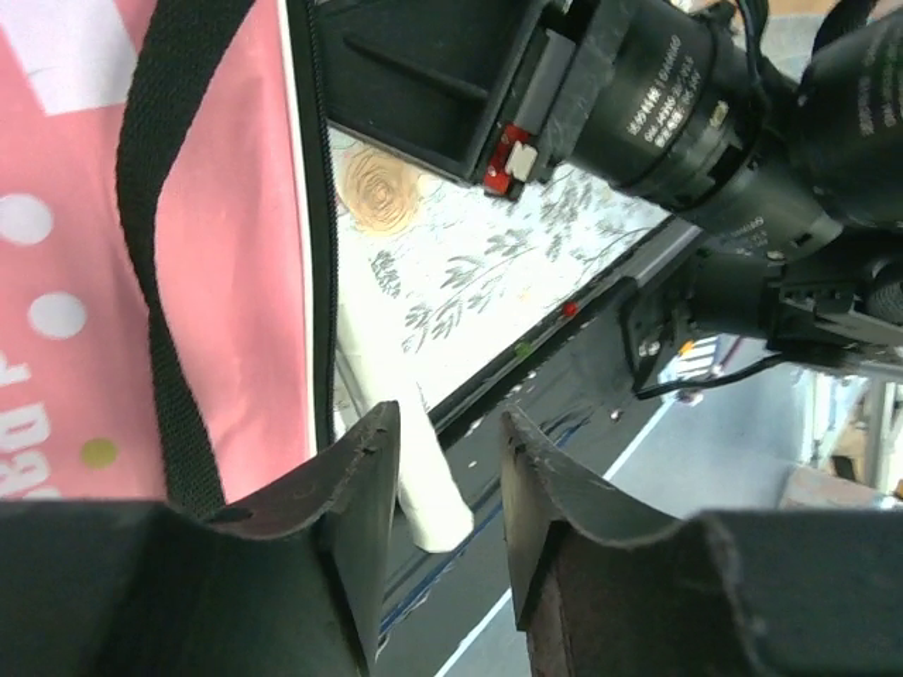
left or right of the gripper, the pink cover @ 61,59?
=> Easy: left.
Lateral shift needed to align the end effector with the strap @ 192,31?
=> Best guess: 0.070 m to the left.
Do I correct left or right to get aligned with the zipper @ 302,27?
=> Looks like left.
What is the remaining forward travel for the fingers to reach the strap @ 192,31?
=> Roughly 0.079 m ahead of the tips.
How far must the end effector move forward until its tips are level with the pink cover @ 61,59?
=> 0.069 m ahead.
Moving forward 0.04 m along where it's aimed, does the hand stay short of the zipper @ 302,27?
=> yes
